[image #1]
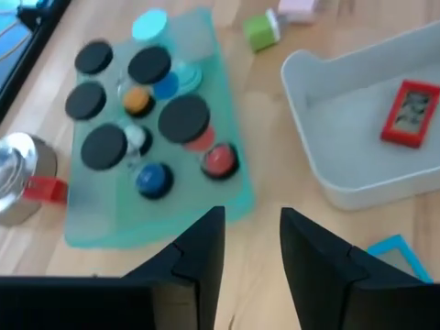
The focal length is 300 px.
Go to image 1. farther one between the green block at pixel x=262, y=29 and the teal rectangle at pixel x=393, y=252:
the green block
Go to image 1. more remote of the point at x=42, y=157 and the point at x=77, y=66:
the point at x=42, y=157
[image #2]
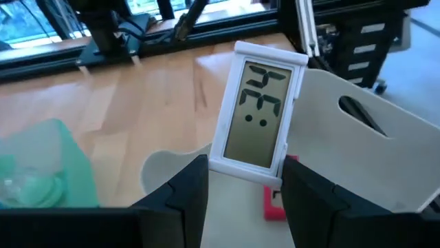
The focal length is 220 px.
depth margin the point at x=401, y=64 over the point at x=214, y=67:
1166 mm
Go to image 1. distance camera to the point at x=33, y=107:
502 mm
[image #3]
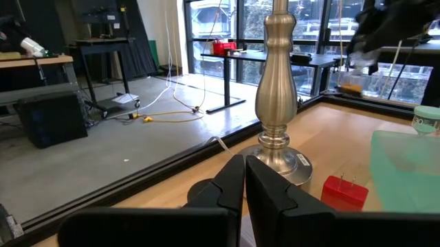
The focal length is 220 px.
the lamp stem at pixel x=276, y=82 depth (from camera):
295 mm
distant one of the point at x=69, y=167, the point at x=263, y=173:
the point at x=69, y=167
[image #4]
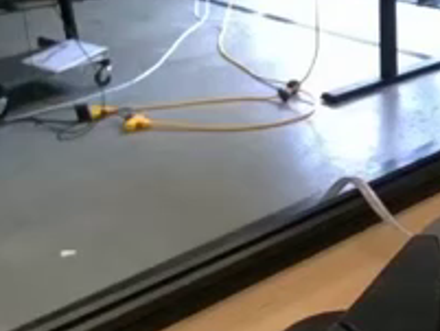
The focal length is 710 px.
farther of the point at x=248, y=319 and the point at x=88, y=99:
the point at x=88, y=99
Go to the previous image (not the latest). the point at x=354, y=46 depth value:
400 mm
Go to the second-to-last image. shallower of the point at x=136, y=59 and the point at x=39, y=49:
the point at x=39, y=49
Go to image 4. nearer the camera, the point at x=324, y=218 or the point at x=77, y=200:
the point at x=324, y=218
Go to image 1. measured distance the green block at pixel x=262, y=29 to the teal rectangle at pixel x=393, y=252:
281 mm
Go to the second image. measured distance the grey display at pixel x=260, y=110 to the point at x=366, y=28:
485 mm
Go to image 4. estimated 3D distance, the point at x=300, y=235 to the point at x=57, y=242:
1870 mm
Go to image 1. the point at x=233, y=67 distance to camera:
391 mm
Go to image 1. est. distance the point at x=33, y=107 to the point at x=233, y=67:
352 mm
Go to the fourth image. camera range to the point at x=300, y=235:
424 mm
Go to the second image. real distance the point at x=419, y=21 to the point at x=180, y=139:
2612 mm
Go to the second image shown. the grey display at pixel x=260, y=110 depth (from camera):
103 mm
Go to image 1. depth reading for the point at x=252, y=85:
369 mm
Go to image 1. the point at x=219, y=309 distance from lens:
274 mm
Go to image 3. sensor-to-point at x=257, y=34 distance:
3792 mm
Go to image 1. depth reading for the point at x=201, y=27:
369 mm
